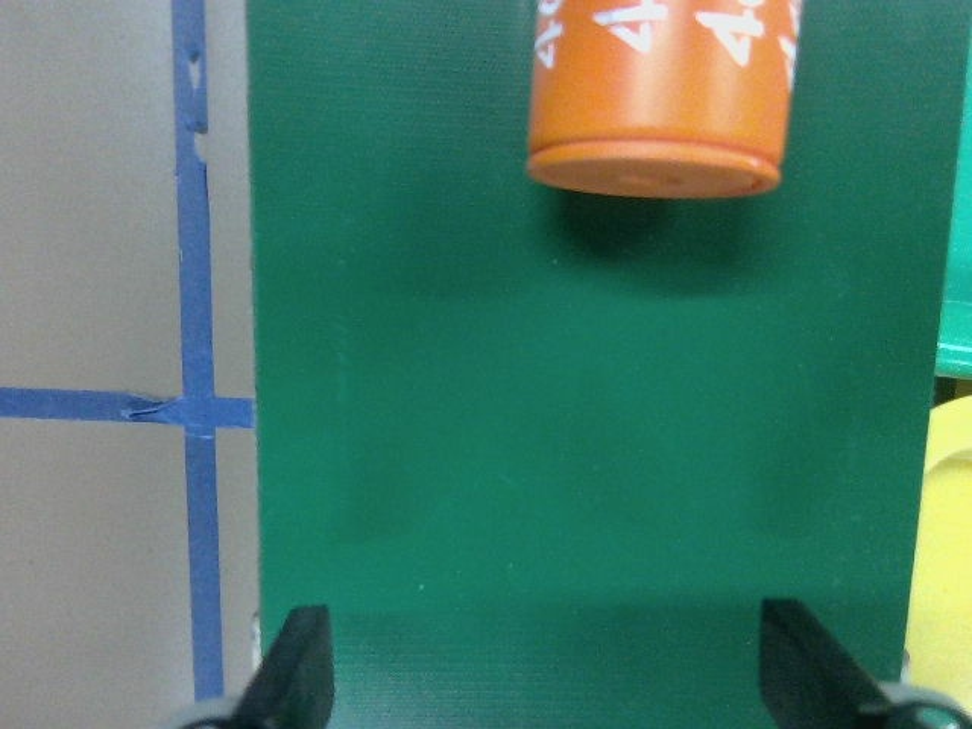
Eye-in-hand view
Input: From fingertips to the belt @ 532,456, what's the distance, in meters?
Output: I'd put it at 0.037 meters.
